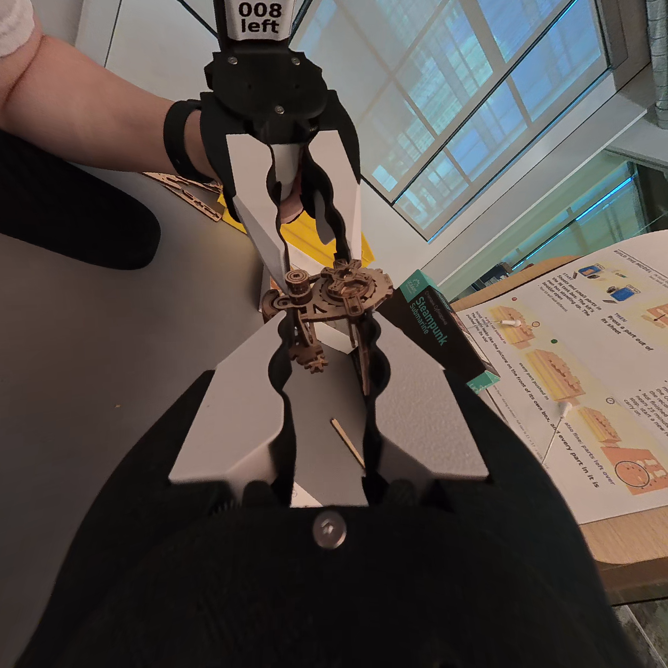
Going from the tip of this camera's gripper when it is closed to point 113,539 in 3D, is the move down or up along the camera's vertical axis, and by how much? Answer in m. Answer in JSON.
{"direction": "down", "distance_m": 0.052}

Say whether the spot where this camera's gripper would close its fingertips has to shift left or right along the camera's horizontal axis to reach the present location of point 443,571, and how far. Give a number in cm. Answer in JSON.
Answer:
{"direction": "right", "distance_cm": 1.9}

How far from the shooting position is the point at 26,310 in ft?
0.67

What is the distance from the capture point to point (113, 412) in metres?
0.20

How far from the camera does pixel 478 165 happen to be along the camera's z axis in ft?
9.60

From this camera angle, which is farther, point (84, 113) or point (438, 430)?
point (84, 113)

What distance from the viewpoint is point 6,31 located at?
21.7 centimetres

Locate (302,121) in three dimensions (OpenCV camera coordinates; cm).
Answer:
(-2.0, -13.7, 18.0)

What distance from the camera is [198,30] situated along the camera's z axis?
6.235 feet

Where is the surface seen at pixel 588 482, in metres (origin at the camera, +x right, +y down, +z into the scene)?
(0.245, 0.143, 0.269)

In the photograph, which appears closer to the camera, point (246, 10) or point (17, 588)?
point (17, 588)

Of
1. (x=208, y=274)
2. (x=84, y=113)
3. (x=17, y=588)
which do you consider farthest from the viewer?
(x=208, y=274)

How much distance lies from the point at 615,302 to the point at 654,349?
0.07m

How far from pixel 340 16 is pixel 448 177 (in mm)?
1627

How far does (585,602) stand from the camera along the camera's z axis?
45mm

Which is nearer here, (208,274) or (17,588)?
(17,588)

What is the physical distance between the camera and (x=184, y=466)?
6.5 centimetres

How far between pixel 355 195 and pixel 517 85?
354.4cm

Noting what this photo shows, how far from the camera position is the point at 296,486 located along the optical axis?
0.26 metres

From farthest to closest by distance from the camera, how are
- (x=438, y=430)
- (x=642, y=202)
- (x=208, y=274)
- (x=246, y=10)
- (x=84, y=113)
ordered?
(x=642, y=202) > (x=208, y=274) > (x=84, y=113) > (x=246, y=10) > (x=438, y=430)

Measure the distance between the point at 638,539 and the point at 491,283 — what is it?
3695 millimetres

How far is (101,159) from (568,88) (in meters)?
3.92

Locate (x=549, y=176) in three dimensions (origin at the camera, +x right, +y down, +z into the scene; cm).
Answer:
(213.2, -156.3, 277.7)

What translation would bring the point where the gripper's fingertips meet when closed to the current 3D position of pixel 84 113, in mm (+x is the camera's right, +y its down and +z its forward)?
(-227, -189, 103)

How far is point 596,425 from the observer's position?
0.29 m

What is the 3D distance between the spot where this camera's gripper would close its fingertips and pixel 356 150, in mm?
114

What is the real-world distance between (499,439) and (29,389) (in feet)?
0.85
